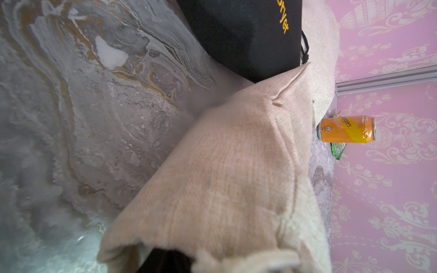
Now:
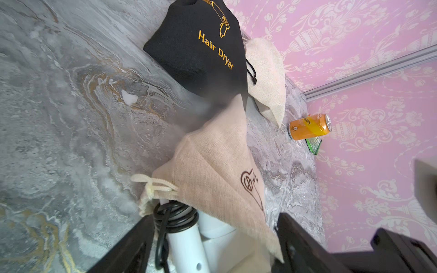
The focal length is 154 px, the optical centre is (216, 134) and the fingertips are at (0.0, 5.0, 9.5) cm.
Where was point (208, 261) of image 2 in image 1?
out of view
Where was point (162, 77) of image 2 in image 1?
[174, 28]
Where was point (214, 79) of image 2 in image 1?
[261, 43]
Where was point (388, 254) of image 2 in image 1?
out of view
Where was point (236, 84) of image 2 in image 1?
[287, 58]
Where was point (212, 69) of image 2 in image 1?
[263, 23]
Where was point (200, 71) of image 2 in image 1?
[246, 24]
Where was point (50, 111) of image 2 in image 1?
out of view
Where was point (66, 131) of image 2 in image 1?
out of view
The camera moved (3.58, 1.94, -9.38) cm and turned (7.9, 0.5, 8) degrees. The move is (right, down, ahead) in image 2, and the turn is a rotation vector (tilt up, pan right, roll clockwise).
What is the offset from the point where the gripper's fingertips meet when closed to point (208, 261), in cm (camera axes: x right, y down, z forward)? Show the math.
Same point in image 1: out of view, so can't triangulate
Estimated depth ≈ 16.3 cm
Right of the camera ≈ -0.8 cm
Down from the camera ≈ 12.7 cm
From the fingertips = (right, down, depth) − fingertips = (-0.8, 12.7, 16.3) − (0.0, 5.0, 9.5) = (-0.8, 7.7, 6.8) cm
Is that point where the fingertips would close? no
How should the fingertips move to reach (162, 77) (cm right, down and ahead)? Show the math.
Same point in image 1: (174, 28)
Lens distortion: small
With the camera's turn undone = (174, 28) rotated by (-7.9, -0.5, -8) degrees = (164, 63)
Disparity in y = 63 − 77 = -14 px
Pixels from centre = 63 − 134 = -71 px
Depth = (focal length × move down − pixels from centre × move ahead) / disparity = (154 × 1.94 − (-71) × (-9.38)) / (-14) = (298.76 − 665.98) / (-14) = -367.22 / (-14) = 26.2 cm
Right of the camera ≈ -9.2 cm
Down from the camera ≈ -9.0 cm
From the fingertips = (right, down, depth) − fingertips = (-9.2, -9.0, 26.2) − (0.0, 5.0, 9.5) = (-9.2, -14.0, 16.7) cm
Is that point where the fingertips would close? no
